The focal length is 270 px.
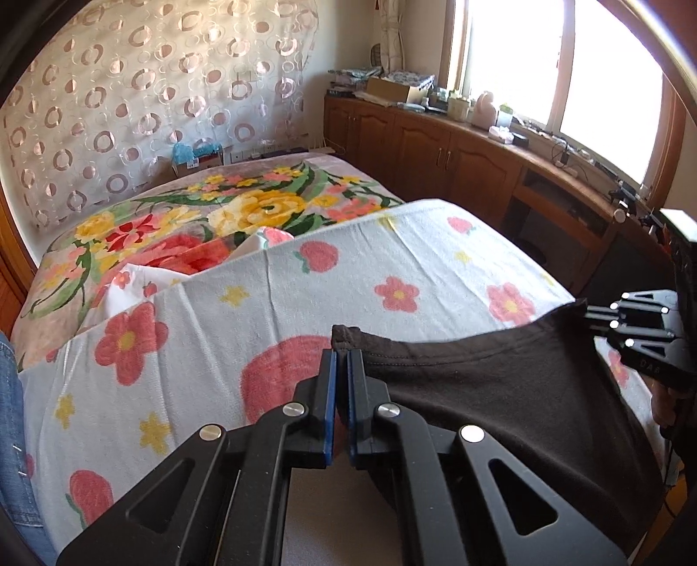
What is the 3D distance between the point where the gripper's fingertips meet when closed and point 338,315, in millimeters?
44

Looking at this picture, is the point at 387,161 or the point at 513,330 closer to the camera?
the point at 513,330

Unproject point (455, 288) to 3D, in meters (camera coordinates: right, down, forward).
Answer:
(0.087, -0.005, 0.191)

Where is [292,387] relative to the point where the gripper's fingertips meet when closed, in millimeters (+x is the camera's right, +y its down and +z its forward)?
(-25, 14, 4)

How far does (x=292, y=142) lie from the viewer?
151.6 centimetres

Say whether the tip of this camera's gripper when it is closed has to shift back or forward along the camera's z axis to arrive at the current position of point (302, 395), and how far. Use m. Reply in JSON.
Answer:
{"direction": "back", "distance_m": 0.043}

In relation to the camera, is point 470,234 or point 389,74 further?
point 389,74

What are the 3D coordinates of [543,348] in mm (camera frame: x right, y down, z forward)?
(150, 40, 155)

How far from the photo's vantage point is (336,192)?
811 millimetres

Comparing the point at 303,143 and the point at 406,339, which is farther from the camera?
the point at 303,143

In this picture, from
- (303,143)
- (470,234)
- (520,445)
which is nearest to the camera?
(520,445)

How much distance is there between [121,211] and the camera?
70.6 cm

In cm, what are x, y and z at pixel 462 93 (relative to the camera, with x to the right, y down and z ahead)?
(69.8, -115.1, 110.6)

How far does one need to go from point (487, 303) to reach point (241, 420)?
7.21 inches

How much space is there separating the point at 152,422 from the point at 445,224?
0.944 feet

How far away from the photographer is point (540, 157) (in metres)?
0.811

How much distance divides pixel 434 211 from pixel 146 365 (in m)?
0.287

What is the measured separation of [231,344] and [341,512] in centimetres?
10.9

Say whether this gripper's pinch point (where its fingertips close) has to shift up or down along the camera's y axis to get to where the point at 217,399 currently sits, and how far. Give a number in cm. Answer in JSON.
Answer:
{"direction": "down", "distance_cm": 2.1}

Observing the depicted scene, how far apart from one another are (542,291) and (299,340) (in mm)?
215

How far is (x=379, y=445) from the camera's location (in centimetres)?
6.6

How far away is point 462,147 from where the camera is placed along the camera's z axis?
0.930 meters

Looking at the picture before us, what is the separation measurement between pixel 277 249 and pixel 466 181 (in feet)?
3.580

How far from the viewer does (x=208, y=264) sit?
53.5 cm

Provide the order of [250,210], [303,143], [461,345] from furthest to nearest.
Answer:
[303,143] → [250,210] → [461,345]

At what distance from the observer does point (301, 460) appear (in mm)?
64

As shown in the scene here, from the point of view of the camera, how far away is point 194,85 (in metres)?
0.948
